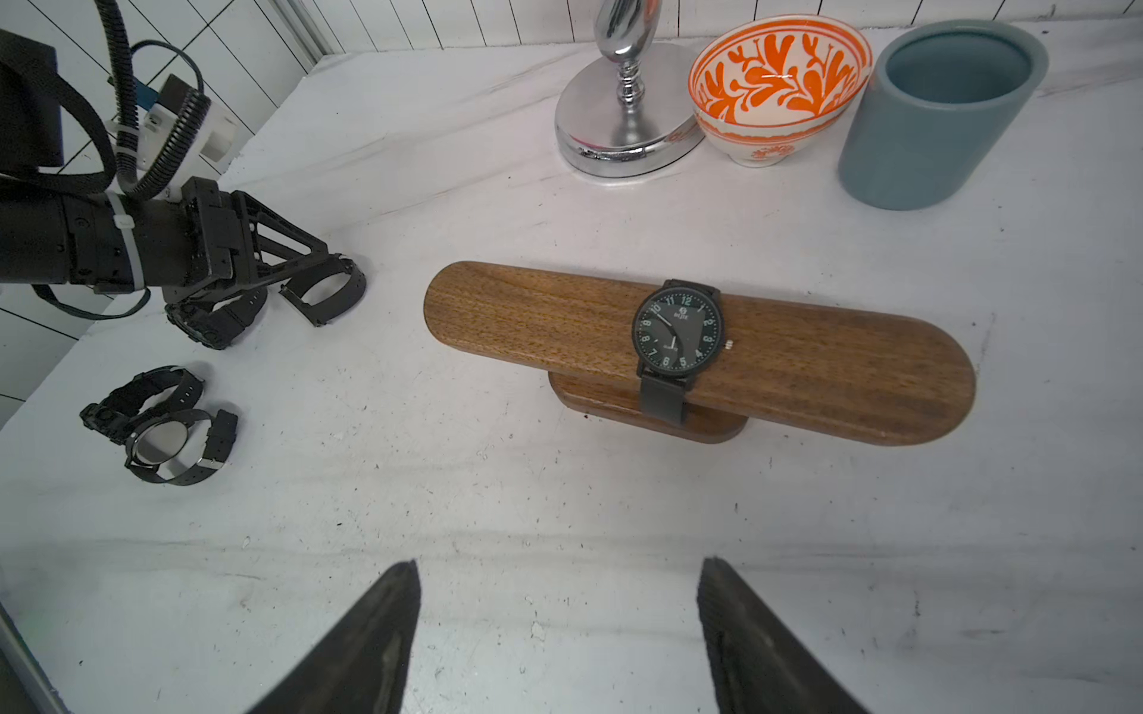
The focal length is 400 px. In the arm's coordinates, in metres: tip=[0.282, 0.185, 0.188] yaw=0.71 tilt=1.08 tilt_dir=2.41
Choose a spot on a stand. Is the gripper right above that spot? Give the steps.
Stand: at (557, 321)
Going straight down, the gripper lands at: (627, 624)
Error right in the picture ≈ -0.020 m
Error up in the picture ≈ 0.141 m
Picture right, in the arm's axes = (cos(yaw), sin(yaw)) = (cos(0.71), sin(0.71)) = (0.758, 0.652)
Picture up, in the arm's axes = (-sin(yaw), cos(yaw)) = (-0.652, 0.758)
Move = error right × picture right + error up × picture up = -0.020 × (0.758, 0.652) + 0.141 × (-0.652, 0.758) = (-0.107, 0.094) m
Goal = tip + move = (0.282, 0.185) + (-0.107, 0.094) = (0.175, 0.279) m
Length of the move = √((-0.107)² + 0.094²) = 0.142 m
Lined up (within 0.02 m)? 0.142 ≥ 0.02, so no
